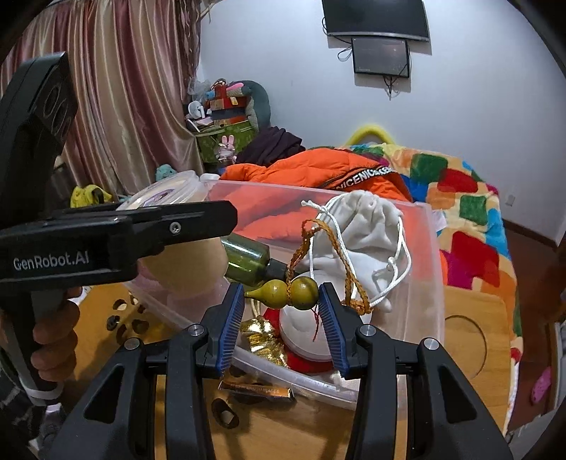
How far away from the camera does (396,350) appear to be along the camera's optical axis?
6.6 cm

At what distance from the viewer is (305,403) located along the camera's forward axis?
0.401 feet

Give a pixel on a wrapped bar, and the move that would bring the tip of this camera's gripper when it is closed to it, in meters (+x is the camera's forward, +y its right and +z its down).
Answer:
(256, 389), offset (-0.017, -0.015, 0.061)

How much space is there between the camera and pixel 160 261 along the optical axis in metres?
0.106

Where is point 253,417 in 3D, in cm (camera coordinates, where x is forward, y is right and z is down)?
(11.6, -1.8, 13.1)

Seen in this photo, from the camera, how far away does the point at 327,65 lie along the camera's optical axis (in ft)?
4.091

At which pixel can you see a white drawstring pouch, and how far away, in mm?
(357, 226), 155 mm

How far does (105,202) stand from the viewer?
1.085 m

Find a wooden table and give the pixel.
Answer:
(467, 333)

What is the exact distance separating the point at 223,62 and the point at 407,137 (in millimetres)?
1767

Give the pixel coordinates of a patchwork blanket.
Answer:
(471, 219)

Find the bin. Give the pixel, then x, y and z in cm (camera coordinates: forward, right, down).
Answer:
(430, 255), at (11.8, 9.9, 1.3)

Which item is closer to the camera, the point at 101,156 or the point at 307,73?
the point at 101,156

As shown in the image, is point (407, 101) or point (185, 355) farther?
point (407, 101)

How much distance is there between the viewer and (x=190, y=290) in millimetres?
124

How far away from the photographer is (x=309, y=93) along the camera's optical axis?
1.454 metres

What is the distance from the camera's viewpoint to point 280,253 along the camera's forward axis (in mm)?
242

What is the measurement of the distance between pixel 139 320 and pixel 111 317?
5.0cm

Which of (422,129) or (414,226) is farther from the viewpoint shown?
(422,129)

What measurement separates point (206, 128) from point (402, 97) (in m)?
1.559

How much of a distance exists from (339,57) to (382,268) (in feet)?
5.590

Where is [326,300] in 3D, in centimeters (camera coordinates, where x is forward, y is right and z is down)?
(9.7, 2.2, 3.0)

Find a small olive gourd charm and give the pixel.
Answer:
[288, 292]
